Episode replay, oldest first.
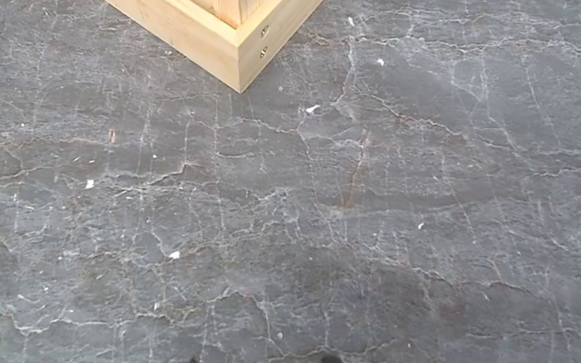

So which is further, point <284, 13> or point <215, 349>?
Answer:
For point <284, 13> versus point <215, 349>, the deeper object is point <284, 13>.
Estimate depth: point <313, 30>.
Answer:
The photo places point <313, 30> at a depth of 0.279 m.
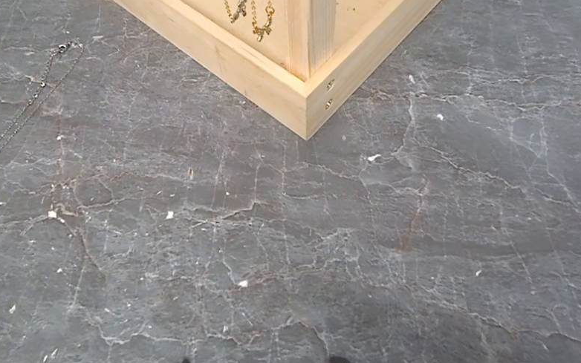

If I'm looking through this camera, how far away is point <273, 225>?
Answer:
The estimated depth of point <273, 225> from the camera is 0.262 m.
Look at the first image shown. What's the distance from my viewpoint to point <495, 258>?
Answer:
In camera coordinates, point <495, 258> has a depth of 0.233 m.
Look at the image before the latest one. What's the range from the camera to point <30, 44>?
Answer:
The z-distance from the camera to point <30, 44> is 0.262 m.
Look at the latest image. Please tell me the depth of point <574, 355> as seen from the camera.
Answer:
Point <574, 355> sits 0.231 m from the camera.
